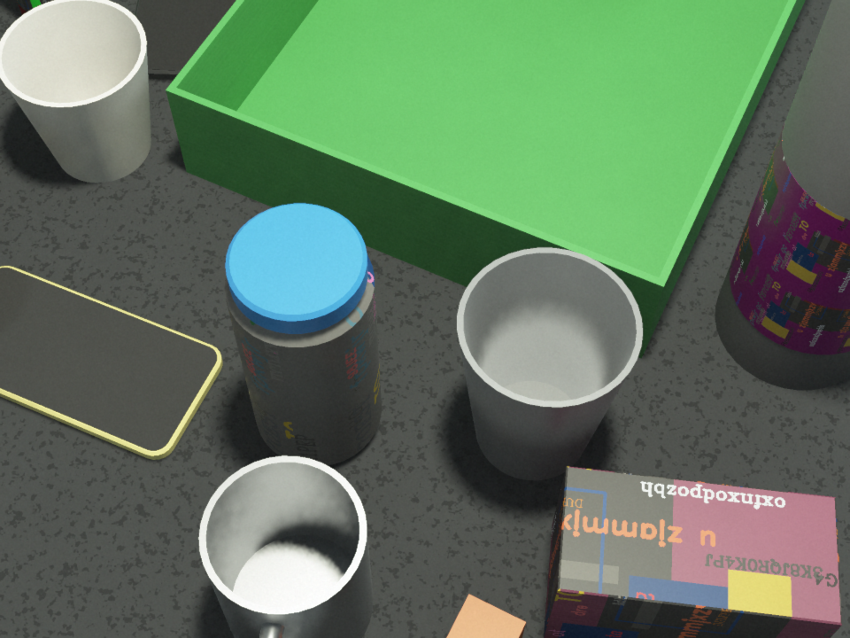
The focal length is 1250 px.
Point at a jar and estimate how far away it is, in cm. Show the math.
Position in the image: (306, 330)
Opposite edges: (235, 338), (377, 330)
Apparent span = √((377 − 235)² + (338 − 330)²) = 142 px
Physical span ≈ 6.6 cm
Depth = focal length × physical span / apparent span = 1250 × 6.6 / 142 = 58.1 cm
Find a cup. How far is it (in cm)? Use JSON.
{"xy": [544, 354], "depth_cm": 67.1}
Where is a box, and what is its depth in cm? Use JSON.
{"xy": [690, 560], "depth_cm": 56.3}
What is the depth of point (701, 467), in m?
0.669
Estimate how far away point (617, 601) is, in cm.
55.8
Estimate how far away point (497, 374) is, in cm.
67.4
